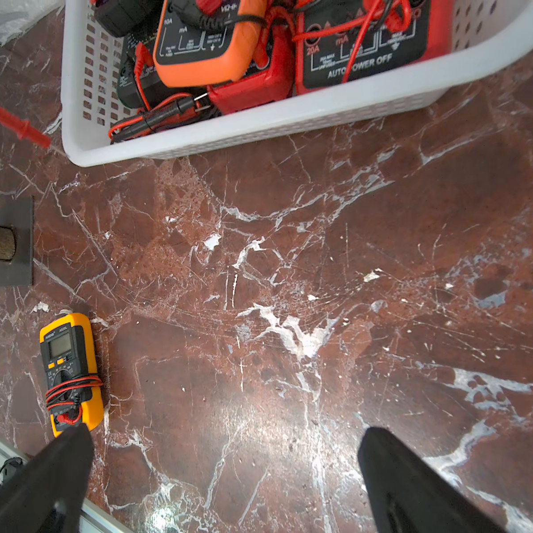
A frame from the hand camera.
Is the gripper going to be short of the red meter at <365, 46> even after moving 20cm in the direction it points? Nope.
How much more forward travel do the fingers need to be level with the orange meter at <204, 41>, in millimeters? 179mm or so.
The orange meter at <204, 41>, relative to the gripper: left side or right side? Left!
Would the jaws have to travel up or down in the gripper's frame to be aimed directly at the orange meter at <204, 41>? It's up.
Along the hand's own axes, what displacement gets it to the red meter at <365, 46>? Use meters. Move the gripper 0.083m right, 0.118m up and 0.152m forward.
